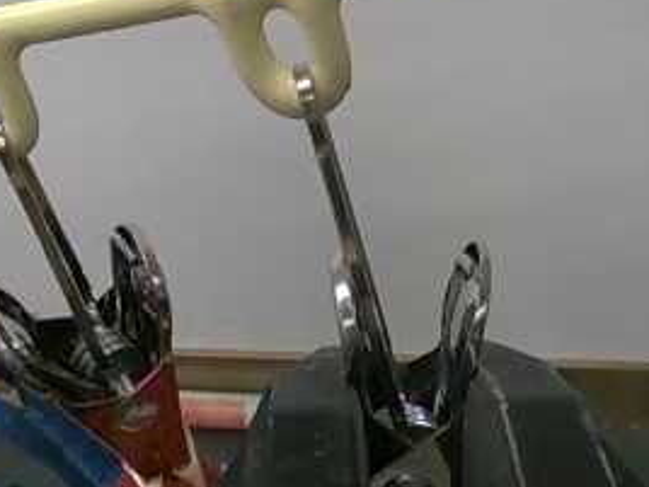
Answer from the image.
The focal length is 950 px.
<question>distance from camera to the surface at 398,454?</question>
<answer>3.7 in.</answer>
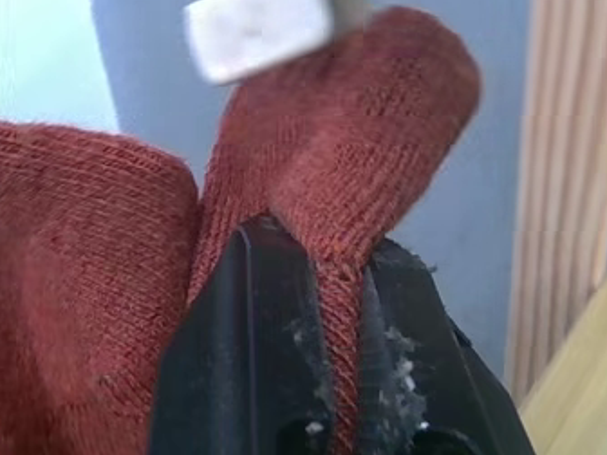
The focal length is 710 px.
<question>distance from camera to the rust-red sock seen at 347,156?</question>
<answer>3.4 in.</answer>
